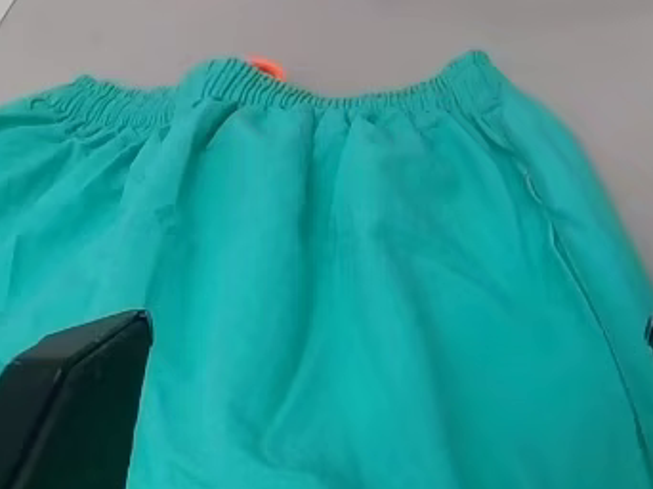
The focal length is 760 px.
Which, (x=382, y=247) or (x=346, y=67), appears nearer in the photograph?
(x=382, y=247)

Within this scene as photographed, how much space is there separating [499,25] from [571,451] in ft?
0.696

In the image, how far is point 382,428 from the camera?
0.224 m

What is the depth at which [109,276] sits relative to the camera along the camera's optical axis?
274mm

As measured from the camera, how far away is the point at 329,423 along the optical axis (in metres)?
0.227

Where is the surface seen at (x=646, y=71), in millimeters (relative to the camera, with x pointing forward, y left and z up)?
(315, -132, 71)

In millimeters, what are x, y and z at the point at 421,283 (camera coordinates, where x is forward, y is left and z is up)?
(256, -32, -14)

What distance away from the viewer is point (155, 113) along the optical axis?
0.348 metres

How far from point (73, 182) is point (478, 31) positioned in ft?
0.639

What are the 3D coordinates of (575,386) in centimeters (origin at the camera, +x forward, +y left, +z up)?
(22.6, -7.6, -4.3)

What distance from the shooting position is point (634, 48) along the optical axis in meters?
0.325

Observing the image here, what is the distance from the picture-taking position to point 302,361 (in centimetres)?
24.1

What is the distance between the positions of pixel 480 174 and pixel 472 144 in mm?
13

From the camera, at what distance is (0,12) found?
0.461 metres

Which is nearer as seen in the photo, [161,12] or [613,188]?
[613,188]

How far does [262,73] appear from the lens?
0.335 meters

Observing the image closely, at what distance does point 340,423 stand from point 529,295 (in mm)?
79

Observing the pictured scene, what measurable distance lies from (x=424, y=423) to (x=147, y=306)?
0.343 feet

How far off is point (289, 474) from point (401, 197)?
0.357 feet

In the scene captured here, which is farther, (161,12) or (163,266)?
(161,12)

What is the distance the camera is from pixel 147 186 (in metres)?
0.300
